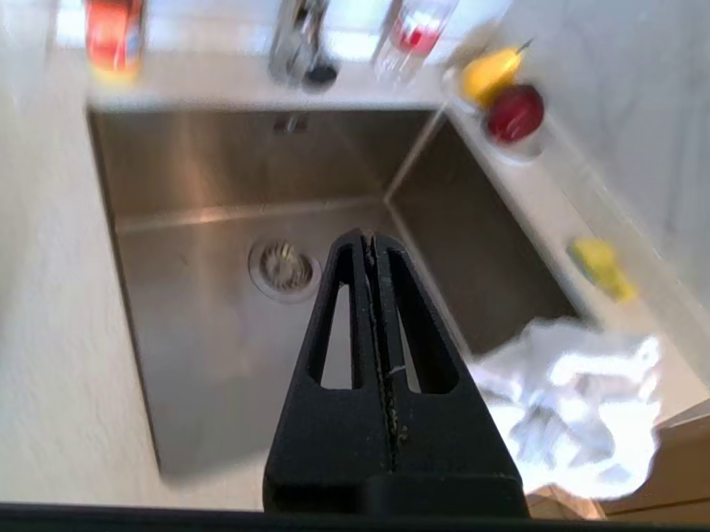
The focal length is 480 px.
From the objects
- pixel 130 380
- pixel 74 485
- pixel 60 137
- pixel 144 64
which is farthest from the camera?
pixel 144 64

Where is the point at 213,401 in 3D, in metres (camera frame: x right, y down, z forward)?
(-0.163, 0.155, 0.537)

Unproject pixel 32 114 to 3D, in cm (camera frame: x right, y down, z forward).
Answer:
(-33.5, -15.7, 47.3)

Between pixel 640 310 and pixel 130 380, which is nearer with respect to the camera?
pixel 130 380

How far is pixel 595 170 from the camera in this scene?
2.298ft

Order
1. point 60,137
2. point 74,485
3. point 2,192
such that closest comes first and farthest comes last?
point 74,485, point 2,192, point 60,137

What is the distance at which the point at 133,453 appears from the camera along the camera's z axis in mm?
320

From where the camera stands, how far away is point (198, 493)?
12.98 inches

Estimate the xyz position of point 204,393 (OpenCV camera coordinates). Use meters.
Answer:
(-0.174, 0.147, 0.541)

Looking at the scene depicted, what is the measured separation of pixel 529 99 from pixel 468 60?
6.76 inches

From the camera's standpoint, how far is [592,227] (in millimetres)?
686

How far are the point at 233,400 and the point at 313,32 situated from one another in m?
0.46

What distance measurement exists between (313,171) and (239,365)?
0.26m

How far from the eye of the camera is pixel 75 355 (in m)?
0.35

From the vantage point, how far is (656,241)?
648 mm

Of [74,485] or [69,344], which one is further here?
[69,344]

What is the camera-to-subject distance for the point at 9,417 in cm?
31.0

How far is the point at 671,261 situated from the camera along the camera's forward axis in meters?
0.64

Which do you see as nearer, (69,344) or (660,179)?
(69,344)

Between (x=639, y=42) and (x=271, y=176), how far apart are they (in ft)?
1.60

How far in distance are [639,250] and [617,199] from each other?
0.247ft

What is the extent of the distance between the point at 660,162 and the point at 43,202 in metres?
0.70

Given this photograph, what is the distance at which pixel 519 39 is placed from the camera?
76.1cm
